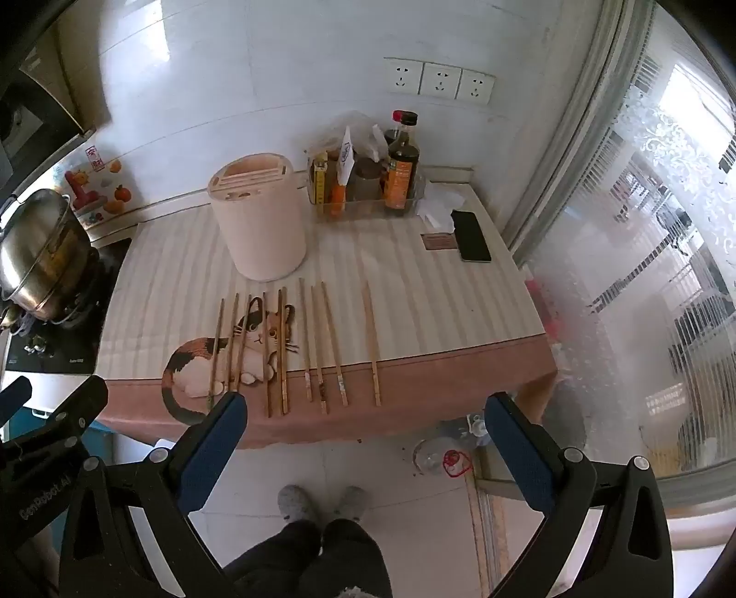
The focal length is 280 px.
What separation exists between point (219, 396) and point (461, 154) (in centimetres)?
79.3

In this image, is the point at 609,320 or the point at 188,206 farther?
the point at 188,206

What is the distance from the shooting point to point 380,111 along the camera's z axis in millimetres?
516

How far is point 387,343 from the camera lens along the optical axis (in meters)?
0.489

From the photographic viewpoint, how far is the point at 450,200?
66.6cm

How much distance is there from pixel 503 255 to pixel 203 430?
675 mm

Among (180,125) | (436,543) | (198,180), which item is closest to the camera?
(180,125)

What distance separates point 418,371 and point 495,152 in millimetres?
608

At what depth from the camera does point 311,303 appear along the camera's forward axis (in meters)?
0.518

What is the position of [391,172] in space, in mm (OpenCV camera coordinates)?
(44, -290, 533)

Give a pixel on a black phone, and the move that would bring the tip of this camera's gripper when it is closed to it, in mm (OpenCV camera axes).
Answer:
(472,237), offset (239, -214, 492)

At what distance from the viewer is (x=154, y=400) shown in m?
0.397

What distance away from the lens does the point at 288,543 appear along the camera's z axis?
587 millimetres

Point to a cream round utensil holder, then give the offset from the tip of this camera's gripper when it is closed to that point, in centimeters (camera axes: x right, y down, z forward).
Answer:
[262, 226], offset (-17.1, -17.4, 28.3)

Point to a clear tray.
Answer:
[368,184]

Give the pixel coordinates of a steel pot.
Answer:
(42, 258)

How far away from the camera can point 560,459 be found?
2.59 inches

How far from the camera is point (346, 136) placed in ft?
1.595

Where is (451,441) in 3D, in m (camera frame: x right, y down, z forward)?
(0.324, 0.516, 1.022)

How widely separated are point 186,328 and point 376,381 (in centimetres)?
38.3
